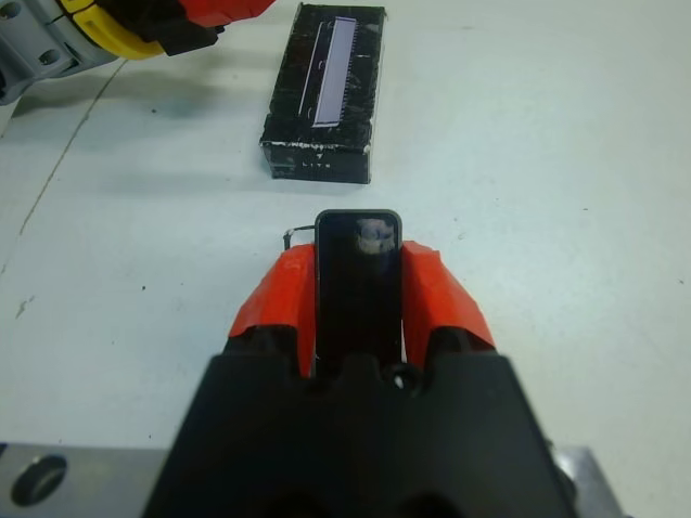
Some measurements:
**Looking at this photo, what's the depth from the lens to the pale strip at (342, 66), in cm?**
About 18.0 cm from the camera.

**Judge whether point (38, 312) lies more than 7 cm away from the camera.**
Yep

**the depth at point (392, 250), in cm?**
I'd estimate 11.3 cm.

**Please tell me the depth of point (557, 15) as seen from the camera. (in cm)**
The camera is 23.8 cm from point (557, 15).

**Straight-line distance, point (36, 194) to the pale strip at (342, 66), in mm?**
Best guess: 183 mm.

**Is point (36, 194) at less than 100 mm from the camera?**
Nope

